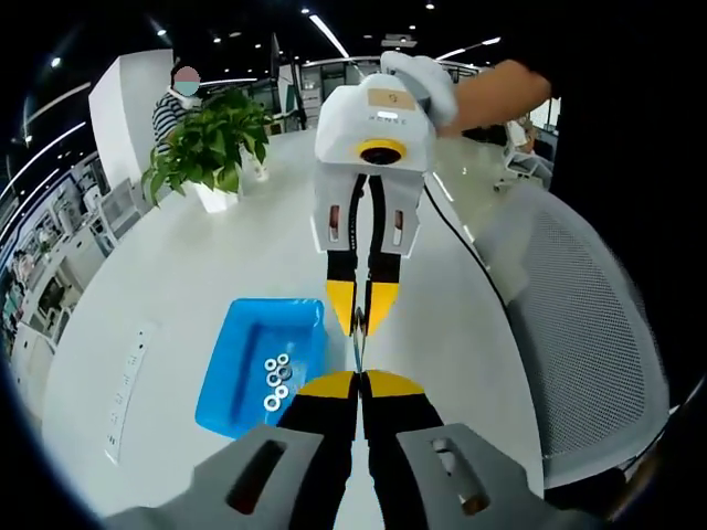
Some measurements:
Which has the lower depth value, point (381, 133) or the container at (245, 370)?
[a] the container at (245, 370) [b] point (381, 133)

[b] point (381, 133)

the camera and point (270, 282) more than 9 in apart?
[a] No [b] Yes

[b] Yes

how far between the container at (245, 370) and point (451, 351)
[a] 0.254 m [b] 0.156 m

[a] 0.254 m

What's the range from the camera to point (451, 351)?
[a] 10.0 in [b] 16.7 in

[a] 10.0 in

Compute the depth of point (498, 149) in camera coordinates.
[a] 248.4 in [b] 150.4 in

[b] 150.4 in

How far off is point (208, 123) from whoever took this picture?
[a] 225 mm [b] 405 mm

[b] 405 mm

